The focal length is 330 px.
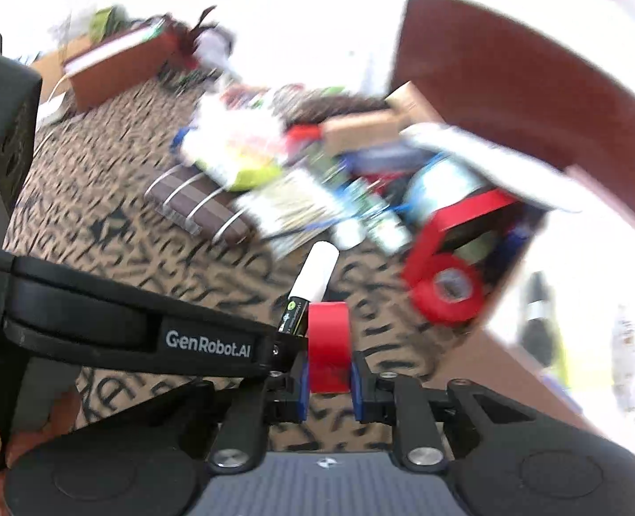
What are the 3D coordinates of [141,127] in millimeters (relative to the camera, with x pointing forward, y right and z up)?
(444, -287, 218)

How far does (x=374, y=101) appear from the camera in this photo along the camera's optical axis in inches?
12.83

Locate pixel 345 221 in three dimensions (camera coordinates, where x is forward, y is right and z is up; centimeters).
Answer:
(31.5, 2.7, 3.6)

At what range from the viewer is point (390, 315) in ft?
0.915

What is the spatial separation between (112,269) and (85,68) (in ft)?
1.621

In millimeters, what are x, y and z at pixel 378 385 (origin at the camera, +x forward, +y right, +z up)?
(86, 17, -36)

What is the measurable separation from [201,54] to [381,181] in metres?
0.509

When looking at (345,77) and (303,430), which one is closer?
(303,430)

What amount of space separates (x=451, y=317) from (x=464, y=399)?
0.210 m

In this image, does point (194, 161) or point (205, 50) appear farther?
point (205, 50)

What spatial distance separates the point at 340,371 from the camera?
11.0 cm

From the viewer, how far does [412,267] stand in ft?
0.910

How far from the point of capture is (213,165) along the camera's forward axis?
29.3 cm

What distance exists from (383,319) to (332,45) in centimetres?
38.2

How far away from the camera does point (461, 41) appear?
0.273 m

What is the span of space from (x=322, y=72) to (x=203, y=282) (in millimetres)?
367

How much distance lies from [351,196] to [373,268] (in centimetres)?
7.6

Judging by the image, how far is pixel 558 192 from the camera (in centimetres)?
20.6

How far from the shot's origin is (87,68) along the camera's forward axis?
0.441 meters

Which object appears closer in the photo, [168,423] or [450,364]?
[168,423]

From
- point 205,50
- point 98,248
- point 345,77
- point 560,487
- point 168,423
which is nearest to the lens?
point 560,487

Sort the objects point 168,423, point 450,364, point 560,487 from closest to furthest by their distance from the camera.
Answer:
point 560,487, point 168,423, point 450,364

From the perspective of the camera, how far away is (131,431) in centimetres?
5.5
